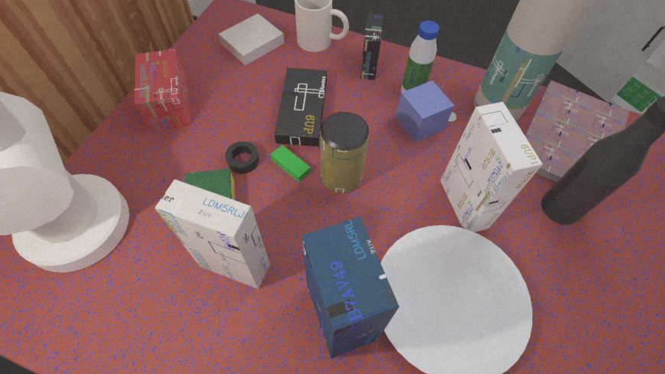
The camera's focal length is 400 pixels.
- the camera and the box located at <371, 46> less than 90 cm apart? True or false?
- true
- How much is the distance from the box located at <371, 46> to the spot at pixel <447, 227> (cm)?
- approx. 33.4 cm
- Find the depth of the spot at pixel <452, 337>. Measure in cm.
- approx. 51.4 cm
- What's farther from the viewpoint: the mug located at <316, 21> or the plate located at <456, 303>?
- the mug
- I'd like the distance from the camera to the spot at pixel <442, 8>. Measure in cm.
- approx. 222.8 cm
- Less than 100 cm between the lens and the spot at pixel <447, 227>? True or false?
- true
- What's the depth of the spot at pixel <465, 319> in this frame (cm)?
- approx. 52.6 cm
